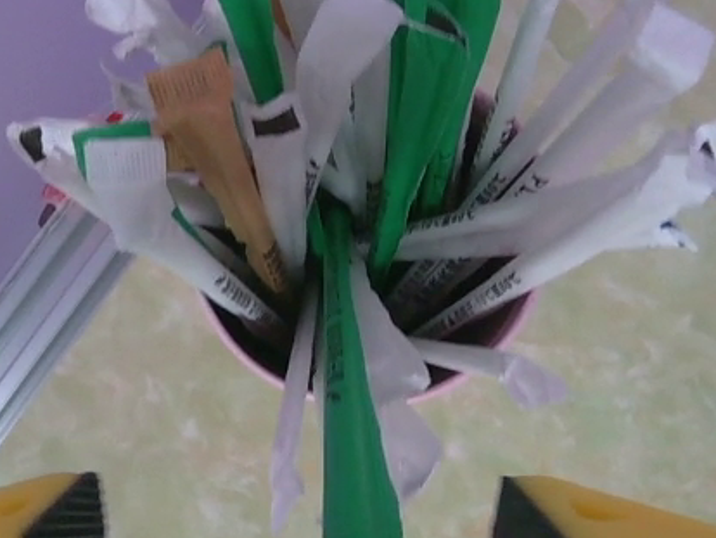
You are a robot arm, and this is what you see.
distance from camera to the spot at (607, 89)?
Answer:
~15.9 cm
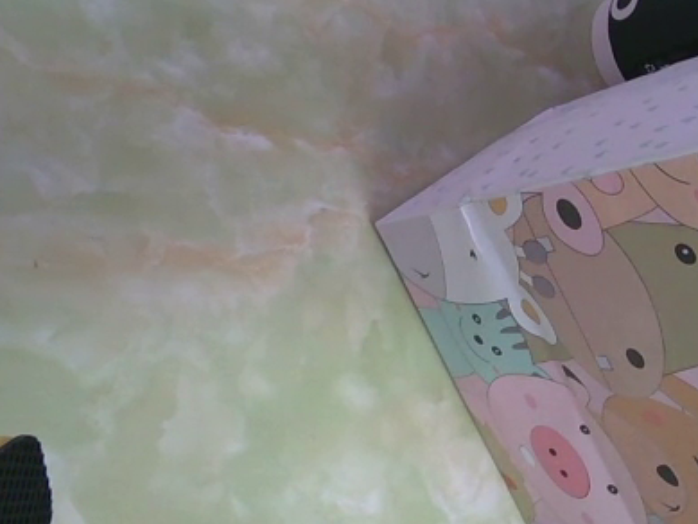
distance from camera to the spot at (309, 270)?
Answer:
~25.0 cm
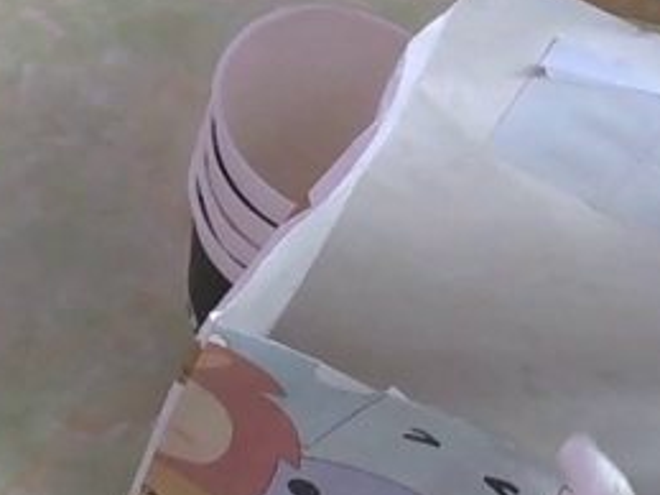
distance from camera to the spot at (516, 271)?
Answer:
~24.0 cm
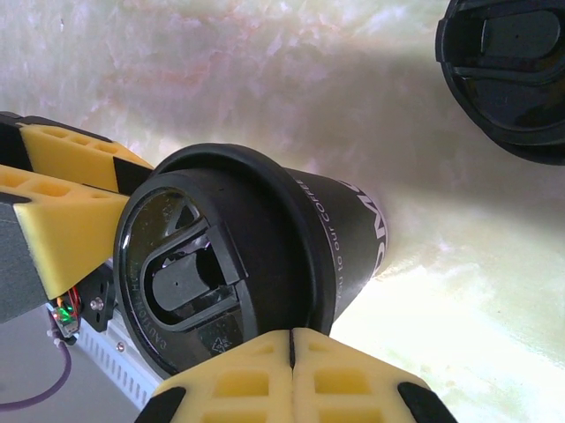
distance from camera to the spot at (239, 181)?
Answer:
~10.5 cm
